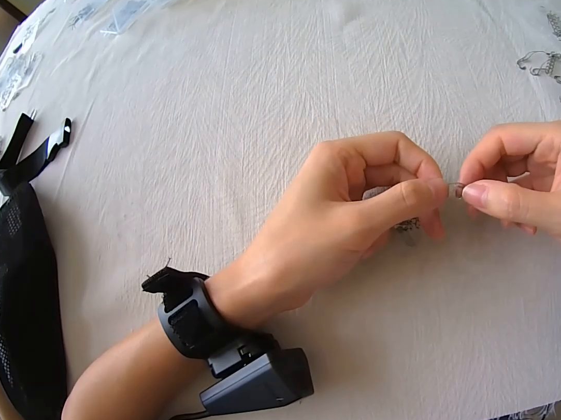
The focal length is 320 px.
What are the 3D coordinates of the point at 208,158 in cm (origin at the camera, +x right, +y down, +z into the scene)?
(-5.7, -4.0, 24.3)

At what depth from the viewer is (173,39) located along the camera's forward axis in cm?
30.3

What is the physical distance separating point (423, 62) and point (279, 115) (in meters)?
0.120

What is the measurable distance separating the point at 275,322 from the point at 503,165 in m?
0.171

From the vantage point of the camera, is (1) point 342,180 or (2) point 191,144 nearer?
(1) point 342,180

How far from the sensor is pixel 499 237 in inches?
6.68

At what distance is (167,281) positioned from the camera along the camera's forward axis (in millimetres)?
164

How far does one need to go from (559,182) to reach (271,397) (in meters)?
0.186

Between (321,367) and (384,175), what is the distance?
0.407 feet

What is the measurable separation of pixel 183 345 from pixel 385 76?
226 millimetres

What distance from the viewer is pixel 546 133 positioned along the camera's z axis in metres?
0.111

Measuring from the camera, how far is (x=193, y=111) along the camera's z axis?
26.2 centimetres

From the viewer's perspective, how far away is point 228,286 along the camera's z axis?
0.496 feet

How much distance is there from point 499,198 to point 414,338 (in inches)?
4.00

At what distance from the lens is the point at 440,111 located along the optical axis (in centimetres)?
20.2

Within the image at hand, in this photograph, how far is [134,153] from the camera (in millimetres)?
271

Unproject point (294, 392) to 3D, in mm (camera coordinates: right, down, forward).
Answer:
(2, 92, 144)

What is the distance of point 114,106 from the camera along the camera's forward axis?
0.300 meters

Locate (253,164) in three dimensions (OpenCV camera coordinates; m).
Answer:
(-0.020, -0.033, 0.230)
